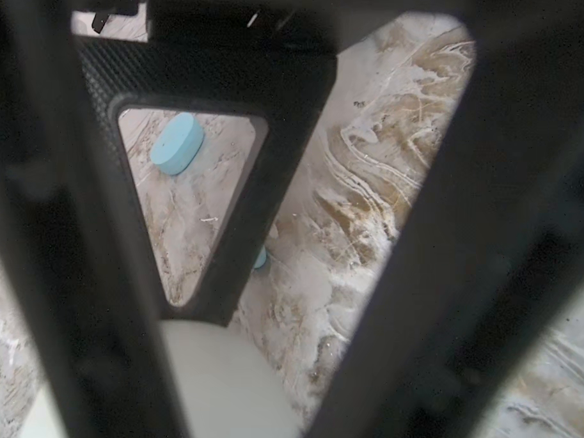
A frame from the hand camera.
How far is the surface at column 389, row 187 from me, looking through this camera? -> 312mm.
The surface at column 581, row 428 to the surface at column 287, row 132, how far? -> 161mm.
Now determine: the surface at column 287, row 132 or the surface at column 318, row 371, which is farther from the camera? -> The surface at column 318, row 371.
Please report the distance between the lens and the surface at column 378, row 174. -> 321mm.
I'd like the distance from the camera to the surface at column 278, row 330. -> 295mm.
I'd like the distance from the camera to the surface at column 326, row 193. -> 329mm.
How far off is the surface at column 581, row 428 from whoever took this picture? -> 197mm.
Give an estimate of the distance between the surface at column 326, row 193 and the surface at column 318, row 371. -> 114mm.
